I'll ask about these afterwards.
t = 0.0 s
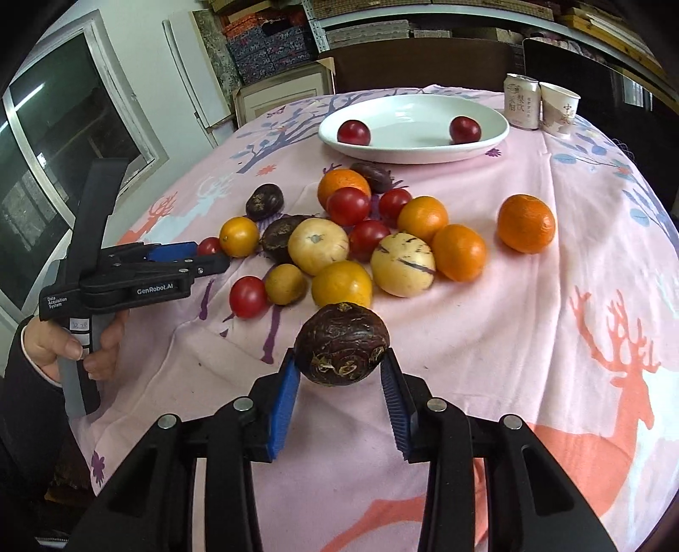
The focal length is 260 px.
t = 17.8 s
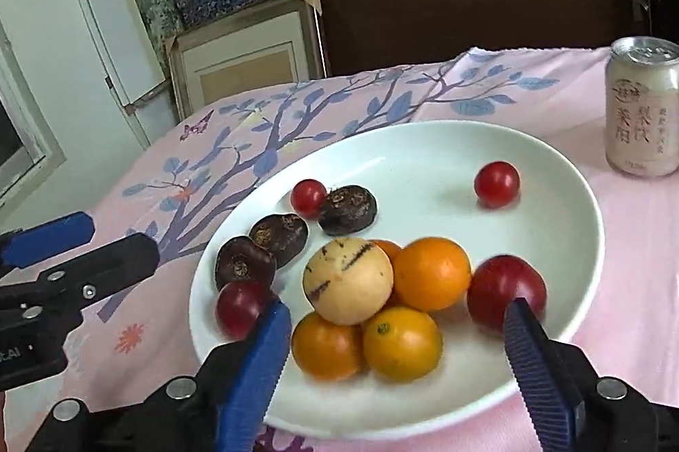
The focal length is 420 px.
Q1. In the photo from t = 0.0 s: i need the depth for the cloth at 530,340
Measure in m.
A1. 0.121 metres.

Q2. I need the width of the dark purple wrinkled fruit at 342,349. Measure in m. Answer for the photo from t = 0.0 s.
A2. 0.041 metres.

